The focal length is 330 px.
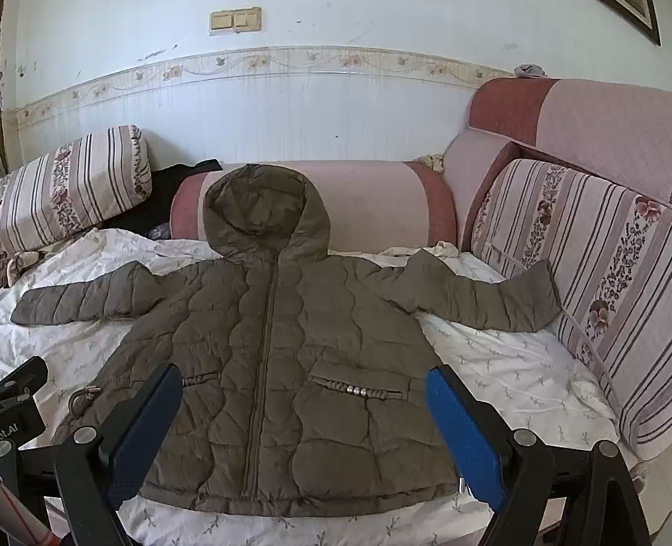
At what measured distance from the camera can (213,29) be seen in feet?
2.729

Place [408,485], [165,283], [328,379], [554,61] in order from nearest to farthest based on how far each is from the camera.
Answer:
[408,485] → [328,379] → [165,283] → [554,61]

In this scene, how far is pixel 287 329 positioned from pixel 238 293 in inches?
5.14

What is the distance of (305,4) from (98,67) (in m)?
0.778

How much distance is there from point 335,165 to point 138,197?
615 millimetres

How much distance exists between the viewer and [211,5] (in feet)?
2.578

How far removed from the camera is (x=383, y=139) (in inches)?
43.03

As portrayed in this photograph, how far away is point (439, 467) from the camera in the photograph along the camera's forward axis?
1.122 feet

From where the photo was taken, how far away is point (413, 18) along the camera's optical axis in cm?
87.8

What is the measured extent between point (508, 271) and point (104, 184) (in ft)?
3.671

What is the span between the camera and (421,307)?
0.652 metres

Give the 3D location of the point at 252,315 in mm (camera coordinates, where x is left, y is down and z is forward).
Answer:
(152, 78, 597)

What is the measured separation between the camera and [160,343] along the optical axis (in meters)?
0.462

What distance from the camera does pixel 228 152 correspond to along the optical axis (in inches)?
41.34

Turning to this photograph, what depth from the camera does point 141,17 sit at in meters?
0.751

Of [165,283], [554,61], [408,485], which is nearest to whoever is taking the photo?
[408,485]

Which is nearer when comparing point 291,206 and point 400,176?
point 291,206

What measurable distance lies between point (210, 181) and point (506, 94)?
957 mm

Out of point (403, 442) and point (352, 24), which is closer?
point (403, 442)

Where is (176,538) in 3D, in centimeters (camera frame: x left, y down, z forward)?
(17.4, 30.7, 25.6)

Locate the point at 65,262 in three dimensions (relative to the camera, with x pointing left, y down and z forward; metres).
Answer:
(0.774, -0.032, 0.726)

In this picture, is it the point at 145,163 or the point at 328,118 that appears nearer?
the point at 145,163

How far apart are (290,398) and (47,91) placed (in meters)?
1.443
